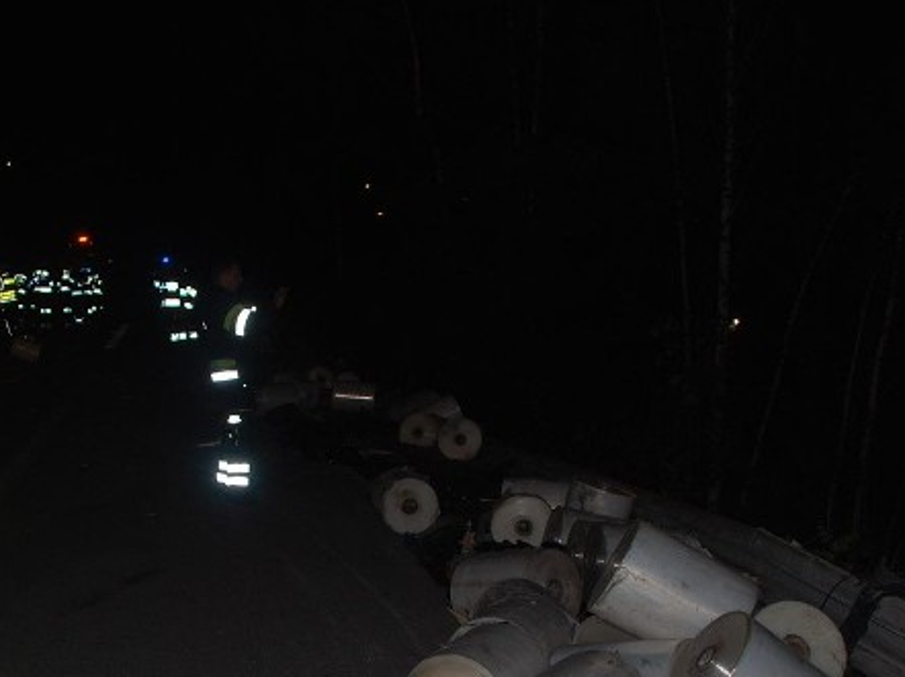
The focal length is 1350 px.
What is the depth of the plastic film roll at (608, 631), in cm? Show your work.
Endpoints: (573, 639), (638, 637)
Real size ≈ 30.5 cm
Size in pixels = √((638 − 573)² + (639 − 637)²) = 65 px
Depth = focal length × real size ÷ size in pixels = 1350 × 30.5 ÷ 65 = 633.5 cm
